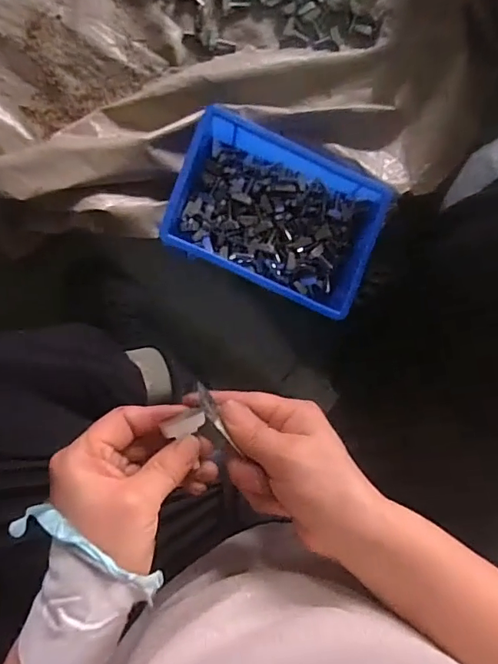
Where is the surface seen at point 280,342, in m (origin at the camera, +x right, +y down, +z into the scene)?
(0.043, 0.014, 0.663)

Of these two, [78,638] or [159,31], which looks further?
[159,31]

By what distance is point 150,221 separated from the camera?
2.037ft

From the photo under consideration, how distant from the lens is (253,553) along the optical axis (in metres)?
0.332

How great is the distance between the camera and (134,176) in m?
0.606

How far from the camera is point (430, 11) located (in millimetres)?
628

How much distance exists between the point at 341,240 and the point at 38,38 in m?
0.467

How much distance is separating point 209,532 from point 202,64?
0.569 m

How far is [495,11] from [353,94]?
0.653ft

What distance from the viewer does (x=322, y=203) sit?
2.096 feet

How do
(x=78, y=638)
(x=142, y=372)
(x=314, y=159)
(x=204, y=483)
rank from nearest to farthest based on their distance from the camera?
(x=78, y=638), (x=204, y=483), (x=142, y=372), (x=314, y=159)

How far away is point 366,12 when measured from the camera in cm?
65.0

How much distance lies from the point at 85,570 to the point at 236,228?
1.530 feet

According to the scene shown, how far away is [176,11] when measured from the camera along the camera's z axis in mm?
645

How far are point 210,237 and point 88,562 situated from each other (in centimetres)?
46.1

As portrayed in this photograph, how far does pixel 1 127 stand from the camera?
634 mm

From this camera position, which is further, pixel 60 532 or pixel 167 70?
pixel 167 70

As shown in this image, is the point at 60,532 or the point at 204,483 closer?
the point at 60,532

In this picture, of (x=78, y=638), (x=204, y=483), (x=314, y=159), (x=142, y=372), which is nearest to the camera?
(x=78, y=638)

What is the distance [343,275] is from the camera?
0.642m

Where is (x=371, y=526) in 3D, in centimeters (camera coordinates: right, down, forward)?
(6.7, 10.6, 27.0)

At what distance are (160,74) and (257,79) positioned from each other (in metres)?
0.129

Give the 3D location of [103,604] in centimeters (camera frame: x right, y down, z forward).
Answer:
(-7.2, 13.5, 24.6)
